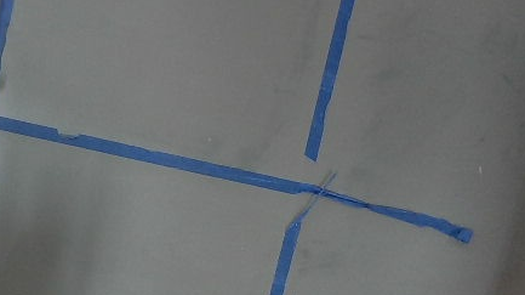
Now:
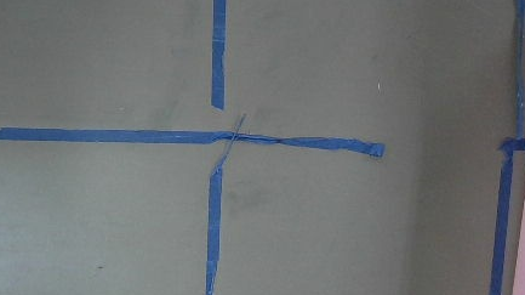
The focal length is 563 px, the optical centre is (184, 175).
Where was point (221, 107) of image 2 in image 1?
[313, 158]
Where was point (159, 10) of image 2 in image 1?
[271, 45]
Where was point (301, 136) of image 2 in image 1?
[389, 205]
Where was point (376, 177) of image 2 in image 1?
[457, 263]
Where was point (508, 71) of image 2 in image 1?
out of view
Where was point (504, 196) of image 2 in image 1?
out of view
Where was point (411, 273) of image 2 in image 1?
out of view
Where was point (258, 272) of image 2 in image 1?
out of view
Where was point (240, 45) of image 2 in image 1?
[347, 99]
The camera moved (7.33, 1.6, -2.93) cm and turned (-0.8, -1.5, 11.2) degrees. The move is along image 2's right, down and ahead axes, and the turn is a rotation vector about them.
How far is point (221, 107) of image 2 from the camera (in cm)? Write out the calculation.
Match in image 1: (313, 158)
Lens distortion: small
Corrected for the turn = (313, 158) rotated by (0.8, 1.5, -11.2) degrees = (322, 124)
Disparity in x = 322 − 221 = 101 px
Pixels from centre = 322 − 184 = 138 px
Depth = (focal length × move right − pixels from centre × move ahead) ÷ disparity = (563 × 7.33 − 138 × (-2.93)) ÷ 101 = (4126.79 − (-404.34)) ÷ 101 = 4531.13 ÷ 101 = 44.9 cm
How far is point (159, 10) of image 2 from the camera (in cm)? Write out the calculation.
Match in image 1: (271, 45)
Lens distortion: small
Corrected for the turn = (271, 45) rotated by (0.8, 1.5, -11.2) degrees = (258, 20)
Disparity in x = 258 − 159 = 99 px
Pixels from centre = 258 − 184 = 74 px
Depth = (focal length × move right − pixels from centre × move ahead) ÷ disparity = (563 × 7.33 − 74 × (-2.93)) ÷ 99 = (4126.79 − (-216.82)) ÷ 99 = 4343.61 ÷ 99 = 43.9 cm
